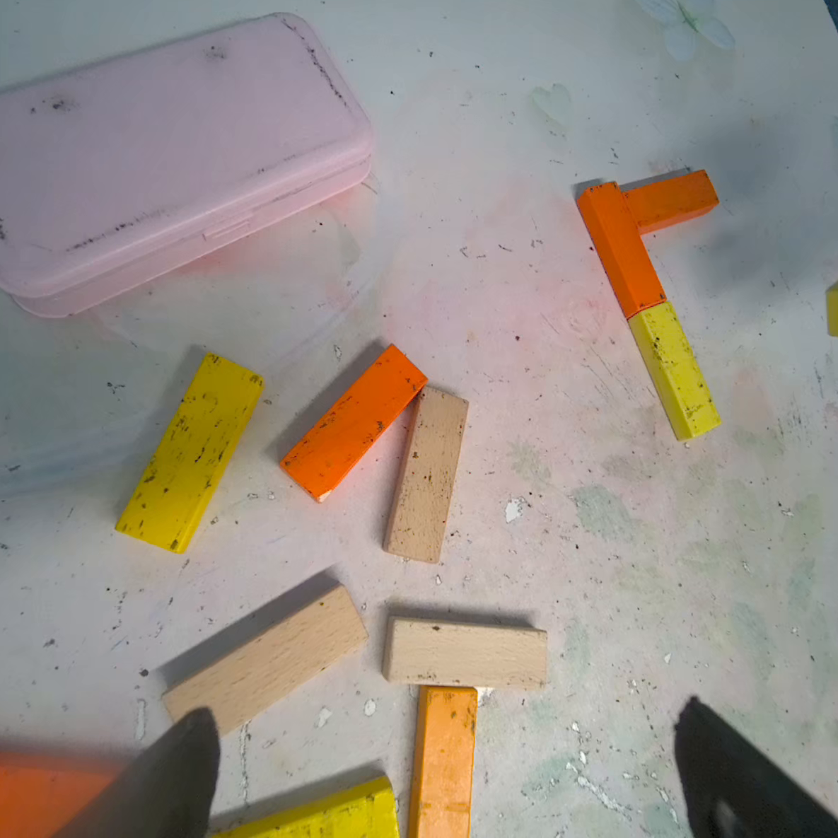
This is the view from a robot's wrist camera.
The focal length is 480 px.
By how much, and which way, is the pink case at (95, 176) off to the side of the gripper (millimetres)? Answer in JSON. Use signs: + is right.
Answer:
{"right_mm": -161}
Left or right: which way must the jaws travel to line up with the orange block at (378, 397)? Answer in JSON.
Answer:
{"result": "left"}
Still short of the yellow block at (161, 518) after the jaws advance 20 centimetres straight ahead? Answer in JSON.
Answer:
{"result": false}
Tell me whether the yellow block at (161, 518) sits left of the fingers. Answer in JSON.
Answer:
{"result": true}
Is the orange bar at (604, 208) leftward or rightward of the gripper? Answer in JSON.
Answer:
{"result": "right"}
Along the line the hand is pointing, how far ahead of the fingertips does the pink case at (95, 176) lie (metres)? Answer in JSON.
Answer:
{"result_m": 0.186}
